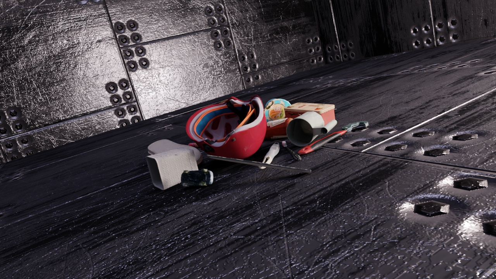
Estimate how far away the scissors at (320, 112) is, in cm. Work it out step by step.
Opposite edges: (305, 111), (334, 111)
Physical span parallel to the image plane ≈ 10.9 cm
Apparent span = 334 − 305 = 29 px
Focal length ≈ 360 px
Depth = focal length × physical span ÷ apparent span = 360 × 10.9 ÷ 29 = 135.3 cm
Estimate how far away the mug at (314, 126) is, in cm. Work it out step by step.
Opposite edges: (292, 143), (334, 118)
Physical span parallel to the image plane ≈ 14.2 cm
Apparent span = √((334 − 292)² + (143 − 118)²) = 49 px
Depth = focal length × physical span ÷ apparent span = 360 × 14.2 ÷ 49 = 104.3 cm
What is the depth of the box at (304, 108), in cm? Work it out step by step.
Opposite edges: (284, 111), (334, 114)
Physical span parallel to the image plane ≈ 17.2 cm
Apparent span = √((334 − 284)² + (114 − 111)²) = 50 px
Depth = focal length × physical span ÷ apparent span = 360 × 17.2 ÷ 50 = 123.8 cm
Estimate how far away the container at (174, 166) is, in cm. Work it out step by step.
Opposite edges: (149, 174), (196, 161)
Physical span parallel to the image plane ≈ 13.6 cm
Apparent span = √((196 − 149)² + (174 − 161)²) = 49 px
Depth = focal length × physical span ÷ apparent span = 360 × 13.6 ÷ 49 = 99.9 cm
